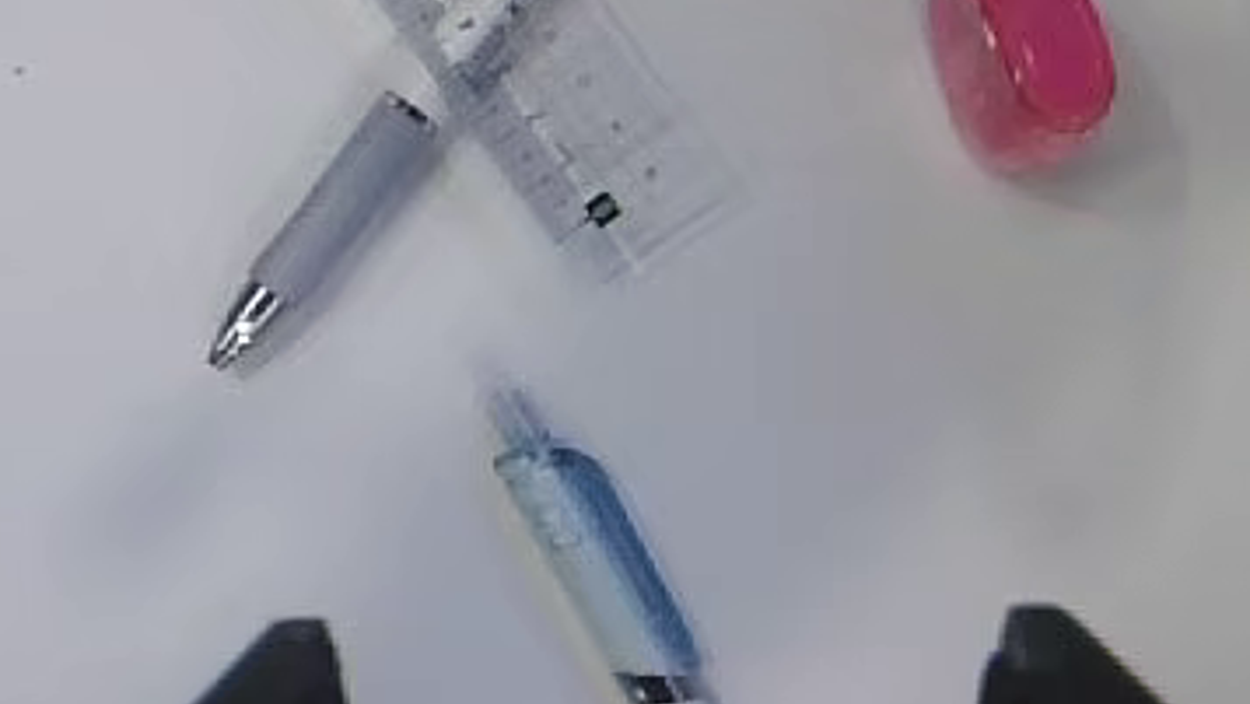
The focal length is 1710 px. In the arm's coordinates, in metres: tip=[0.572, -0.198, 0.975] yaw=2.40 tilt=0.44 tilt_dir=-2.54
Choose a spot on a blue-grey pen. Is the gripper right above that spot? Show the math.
Blue-grey pen: at (561, 488)
Going straight down, the gripper lands at: (534, 447)
Gap right in the image ~ 0.004 m
Gap up in the image ~ -0.007 m
Image right, in the arm's axes = (cos(yaw), sin(yaw)) = (cos(2.40), sin(2.40)) = (-0.737, 0.675)
Image up, in the arm's axes = (-sin(yaw), cos(yaw)) = (-0.675, -0.737)
Move = gap right * image right + gap up * image up = 0.004 * (-0.737, 0.675) + (-0.007) * (-0.675, -0.737) = (0.002, 0.008) m
New position = tip + move = (0.572, -0.198) + (0.002, 0.008) = (0.574, -0.190) m
Distance to move = sqrt(0.002**2 + 0.008**2) = 0.008 m
Lined up (within 0.02 m)? 0.008 < 0.02, so yes
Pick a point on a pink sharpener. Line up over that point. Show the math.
Pink sharpener: at (1020, 36)
Going straight down, the gripper lands at: (534, 447)
Gap right in the image ~ 0.080 m
Gap up in the image ~ 0.068 m
Image right, in the arm's axes = (cos(yaw), sin(yaw)) = (cos(2.40), sin(2.40)) = (-0.737, 0.675)
Image up, in the arm's axes = (-sin(yaw), cos(yaw)) = (-0.675, -0.737)
Move = gap right * image right + gap up * image up = 0.080 * (-0.737, 0.675) + 0.068 * (-0.675, -0.737) = (-0.105, 0.004) m
New position = tip + move = (0.572, -0.198) + (-0.105, 0.004) = (0.467, -0.194) m
Distance to move = sqrt((-0.105)**2 + 0.004**2) = 0.105 m
Lined up already (within 0.02 m)? 0.105 >= 0.02, so no
